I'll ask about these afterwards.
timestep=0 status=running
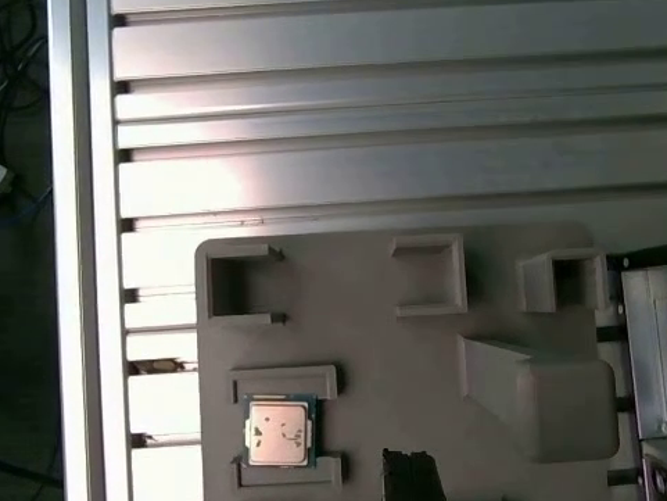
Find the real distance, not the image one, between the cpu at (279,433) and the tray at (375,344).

approximately 6.8 centimetres

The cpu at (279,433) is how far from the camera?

approximately 28.2 centimetres

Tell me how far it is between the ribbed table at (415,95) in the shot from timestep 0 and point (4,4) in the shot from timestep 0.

approximately 124.7 centimetres

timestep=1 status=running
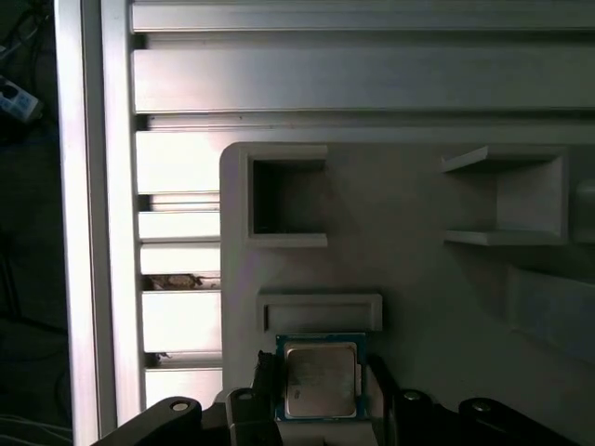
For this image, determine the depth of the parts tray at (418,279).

approximately 17.9 centimetres

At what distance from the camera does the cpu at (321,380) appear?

approximately 15.0 centimetres

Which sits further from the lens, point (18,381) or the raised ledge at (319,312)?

point (18,381)

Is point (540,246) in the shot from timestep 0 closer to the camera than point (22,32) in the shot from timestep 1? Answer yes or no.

yes

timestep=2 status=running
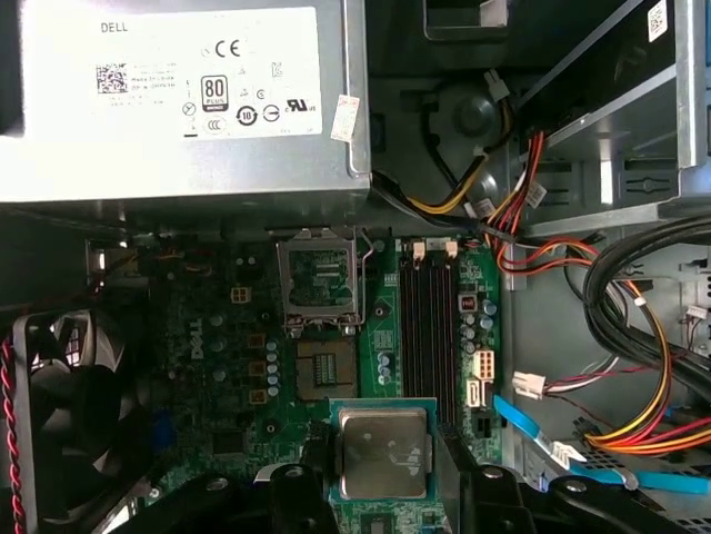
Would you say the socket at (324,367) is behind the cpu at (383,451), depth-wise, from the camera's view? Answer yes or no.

yes

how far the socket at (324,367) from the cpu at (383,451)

approximately 14.1 centimetres

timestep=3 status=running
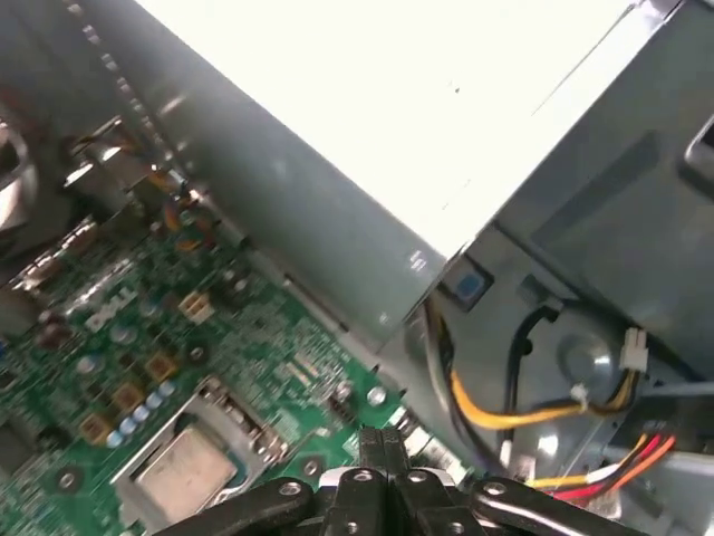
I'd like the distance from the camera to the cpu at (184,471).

approximately 18.9 centimetres

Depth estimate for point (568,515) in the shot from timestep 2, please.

approximately 10.0 centimetres

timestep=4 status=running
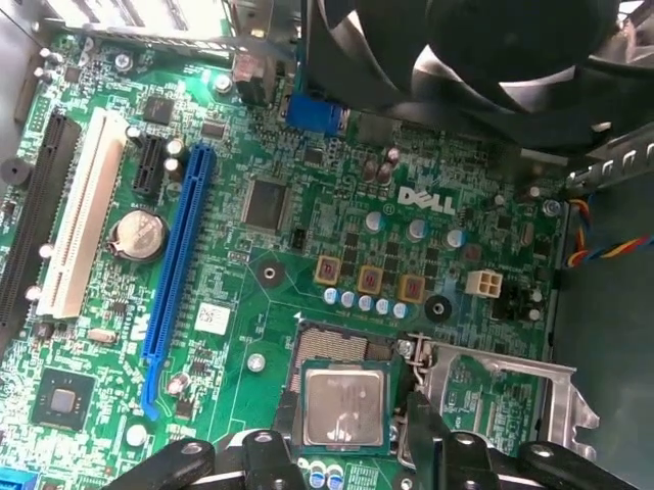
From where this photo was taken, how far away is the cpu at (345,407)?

approximately 16.5 centimetres

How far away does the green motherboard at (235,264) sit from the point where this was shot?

approximately 17.5 centimetres

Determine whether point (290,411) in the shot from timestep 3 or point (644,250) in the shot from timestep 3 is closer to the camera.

point (644,250) in the shot from timestep 3

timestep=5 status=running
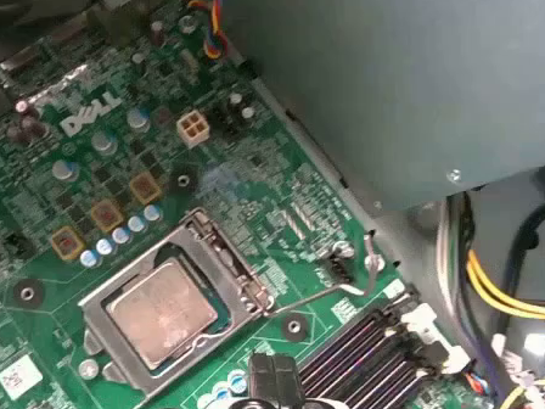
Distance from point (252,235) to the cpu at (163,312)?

approximately 4.7 centimetres

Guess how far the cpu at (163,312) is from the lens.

approximately 18.6 centimetres

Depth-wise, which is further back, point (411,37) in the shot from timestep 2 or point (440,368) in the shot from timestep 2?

point (440,368) in the shot from timestep 2

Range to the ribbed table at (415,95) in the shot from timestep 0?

approximately 31.5 centimetres

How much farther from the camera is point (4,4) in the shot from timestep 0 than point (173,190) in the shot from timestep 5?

102.3 centimetres

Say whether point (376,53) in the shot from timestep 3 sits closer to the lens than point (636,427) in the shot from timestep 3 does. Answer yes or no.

yes

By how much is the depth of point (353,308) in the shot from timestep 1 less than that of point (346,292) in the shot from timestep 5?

3.2 centimetres

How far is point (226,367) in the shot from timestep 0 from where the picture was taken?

approximately 30.0 centimetres

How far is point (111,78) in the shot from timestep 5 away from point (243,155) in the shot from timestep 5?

approximately 6.7 centimetres

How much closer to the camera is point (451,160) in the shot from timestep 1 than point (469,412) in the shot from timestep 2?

12.6 centimetres

